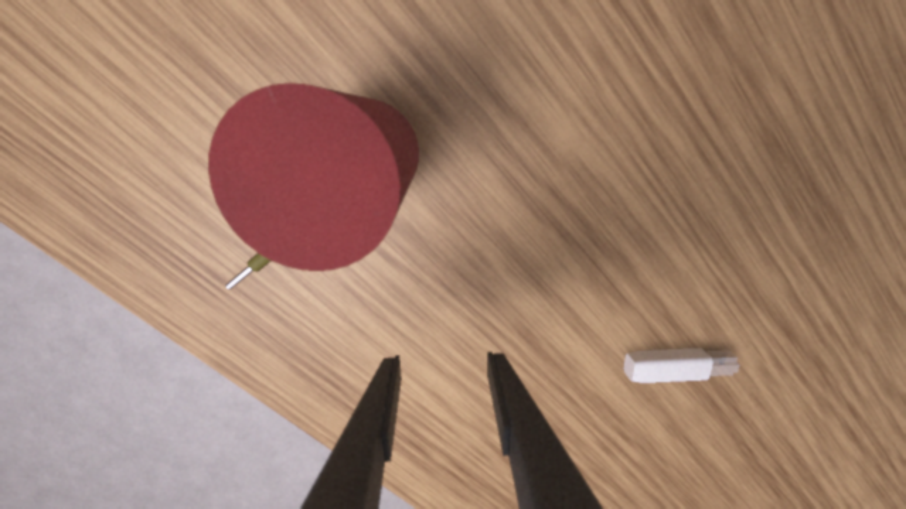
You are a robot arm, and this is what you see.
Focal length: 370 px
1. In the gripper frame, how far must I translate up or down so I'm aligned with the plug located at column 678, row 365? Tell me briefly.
A correction of 3.2cm down.
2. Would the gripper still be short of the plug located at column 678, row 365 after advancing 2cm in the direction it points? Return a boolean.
True
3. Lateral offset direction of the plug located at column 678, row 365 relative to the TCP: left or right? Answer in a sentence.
The answer is right.
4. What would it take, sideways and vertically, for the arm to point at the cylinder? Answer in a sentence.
You'd go 3.1cm to the left and 7.9cm up.
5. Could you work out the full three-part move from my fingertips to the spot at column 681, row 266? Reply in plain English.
To get to the spot at column 681, row 266: 12.2cm to the right, 2.0cm up and 4.8cm forward.
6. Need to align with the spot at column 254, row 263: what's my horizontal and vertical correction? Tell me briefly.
Just 8.8cm to the left and 2.7cm up.
